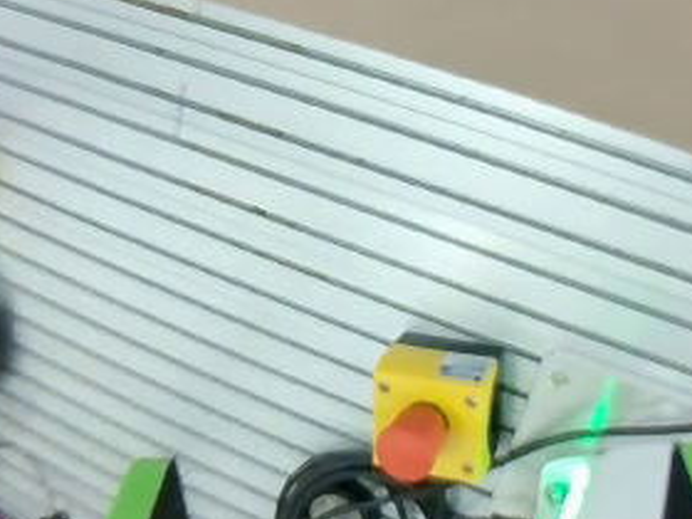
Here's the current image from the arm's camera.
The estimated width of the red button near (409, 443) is 4 centimeters.
